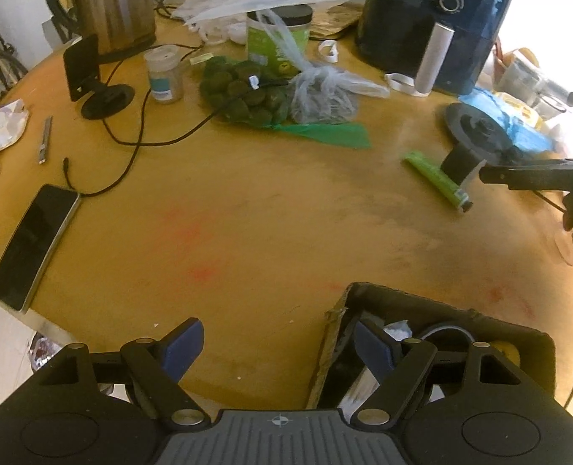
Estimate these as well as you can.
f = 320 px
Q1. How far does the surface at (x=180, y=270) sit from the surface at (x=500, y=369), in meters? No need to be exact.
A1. Around 0.28m, point to point.

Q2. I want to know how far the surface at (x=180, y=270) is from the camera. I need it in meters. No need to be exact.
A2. It's 0.29m away.

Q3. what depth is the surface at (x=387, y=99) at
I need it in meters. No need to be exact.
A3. 0.47m.

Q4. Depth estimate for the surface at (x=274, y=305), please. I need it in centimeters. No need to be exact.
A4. 28cm, roughly.

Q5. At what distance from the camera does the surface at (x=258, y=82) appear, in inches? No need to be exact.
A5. Somewhere near 15in.

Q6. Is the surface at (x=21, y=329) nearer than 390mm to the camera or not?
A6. No.

